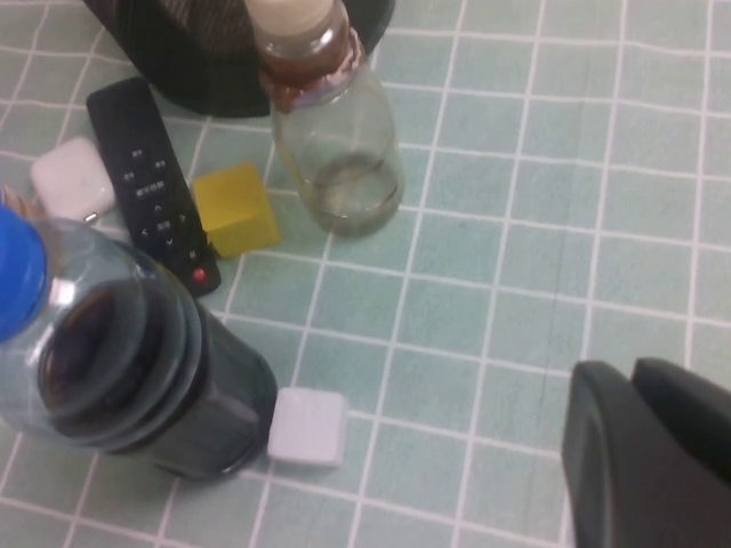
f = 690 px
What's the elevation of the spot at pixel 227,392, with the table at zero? 80 mm
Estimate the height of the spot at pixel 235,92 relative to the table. 22 mm
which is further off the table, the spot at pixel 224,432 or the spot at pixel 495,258 The spot at pixel 224,432
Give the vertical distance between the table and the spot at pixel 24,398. 170 mm
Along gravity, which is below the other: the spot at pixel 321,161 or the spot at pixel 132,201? The spot at pixel 132,201
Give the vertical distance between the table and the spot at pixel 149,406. 133 mm
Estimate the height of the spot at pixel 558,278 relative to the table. 0 mm
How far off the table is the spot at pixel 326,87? 130 mm
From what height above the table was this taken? 359 mm
